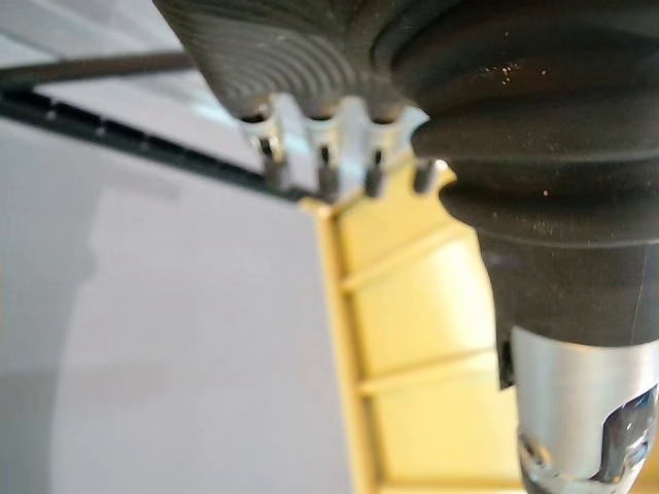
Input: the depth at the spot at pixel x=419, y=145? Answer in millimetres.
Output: 66 mm.
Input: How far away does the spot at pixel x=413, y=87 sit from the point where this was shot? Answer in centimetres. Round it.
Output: 6 cm.
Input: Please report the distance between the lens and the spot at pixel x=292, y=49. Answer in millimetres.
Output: 76 mm.
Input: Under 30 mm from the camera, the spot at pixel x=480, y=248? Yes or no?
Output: No.
